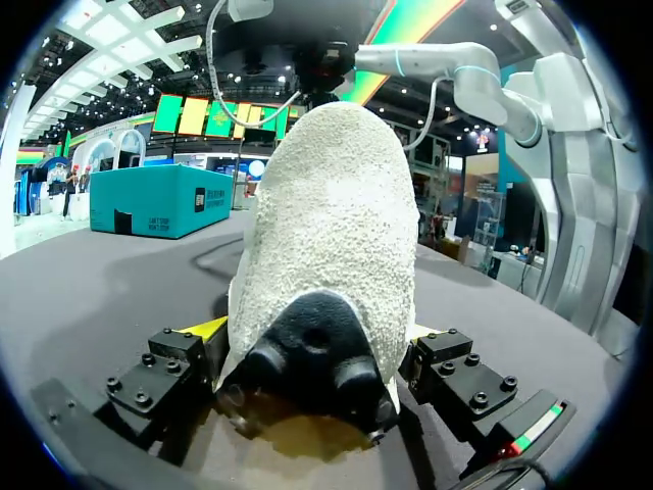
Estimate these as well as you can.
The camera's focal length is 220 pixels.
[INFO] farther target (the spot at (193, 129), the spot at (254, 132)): The spot at (193, 129).
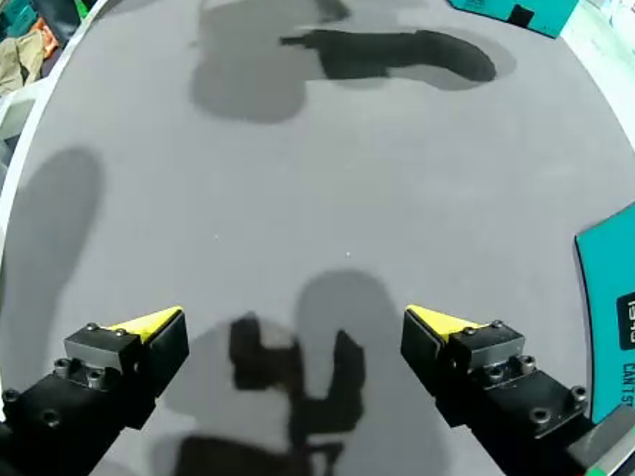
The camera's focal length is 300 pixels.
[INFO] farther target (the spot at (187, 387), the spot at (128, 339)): The spot at (187, 387).
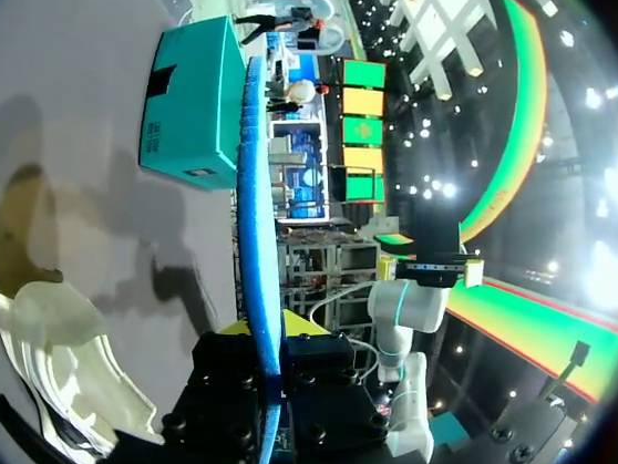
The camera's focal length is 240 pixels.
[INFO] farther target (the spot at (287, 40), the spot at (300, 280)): The spot at (287, 40).
